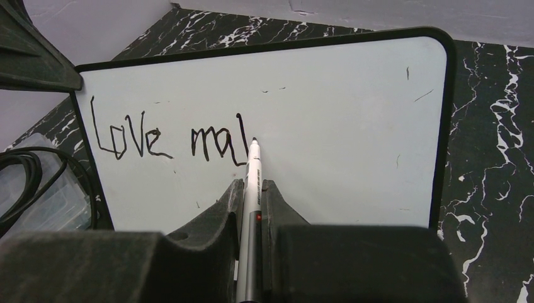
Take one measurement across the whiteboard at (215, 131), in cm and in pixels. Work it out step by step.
Physical span ≈ 29.2 cm
Edge pixels: (86, 135), (448, 126)
Span in the image = √((448 - 86)² + (135 - 126)²) = 362 px
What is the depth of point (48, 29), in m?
0.535
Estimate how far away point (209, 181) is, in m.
0.230
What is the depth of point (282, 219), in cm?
8.8
